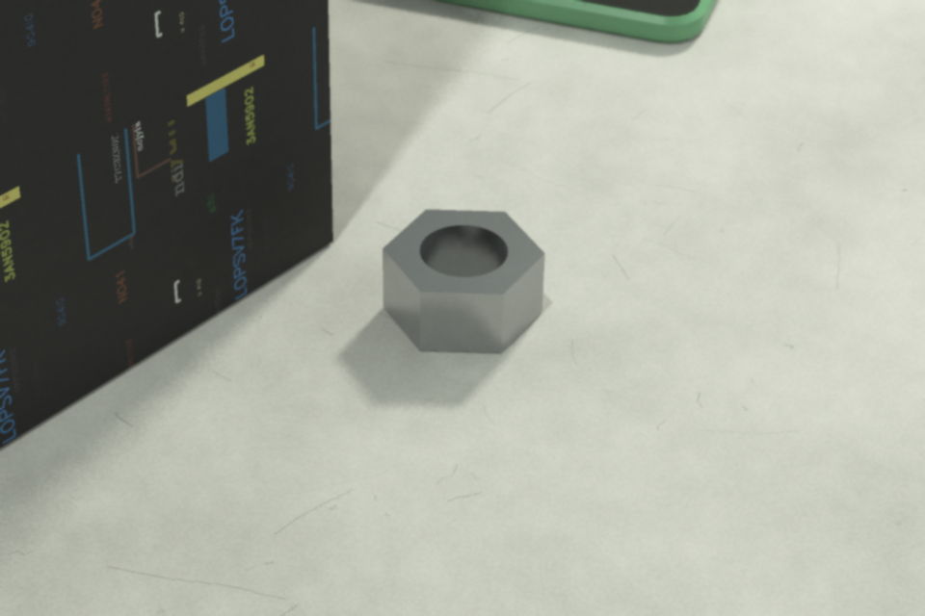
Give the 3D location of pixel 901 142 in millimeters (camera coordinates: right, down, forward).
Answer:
(113, -43, 600)

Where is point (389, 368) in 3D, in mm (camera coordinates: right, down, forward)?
(-16, 14, 524)

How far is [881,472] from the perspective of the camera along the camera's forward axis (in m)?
0.499

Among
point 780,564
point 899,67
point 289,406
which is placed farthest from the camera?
point 899,67

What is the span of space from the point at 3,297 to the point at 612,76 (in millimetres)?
206

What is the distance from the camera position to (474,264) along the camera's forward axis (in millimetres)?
545

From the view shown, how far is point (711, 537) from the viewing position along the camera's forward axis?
0.481 meters

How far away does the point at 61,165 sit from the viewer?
0.476 meters

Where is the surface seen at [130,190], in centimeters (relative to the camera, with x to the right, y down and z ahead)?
(-7.1, -2.5, 49.5)

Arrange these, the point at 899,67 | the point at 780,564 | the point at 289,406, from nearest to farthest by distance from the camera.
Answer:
1. the point at 780,564
2. the point at 289,406
3. the point at 899,67

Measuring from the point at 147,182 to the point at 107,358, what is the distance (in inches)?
1.66

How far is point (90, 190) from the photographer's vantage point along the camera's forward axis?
48.6cm

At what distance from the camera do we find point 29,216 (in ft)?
1.557

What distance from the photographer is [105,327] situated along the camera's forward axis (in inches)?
20.01

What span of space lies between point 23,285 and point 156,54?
2.18 inches

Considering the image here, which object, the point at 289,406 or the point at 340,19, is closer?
the point at 289,406

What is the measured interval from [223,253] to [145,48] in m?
0.065

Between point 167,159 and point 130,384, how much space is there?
0.053 metres

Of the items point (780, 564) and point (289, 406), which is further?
point (289, 406)

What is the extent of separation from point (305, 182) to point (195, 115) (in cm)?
4.7

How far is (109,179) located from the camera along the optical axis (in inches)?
19.24

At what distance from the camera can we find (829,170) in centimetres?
59.0
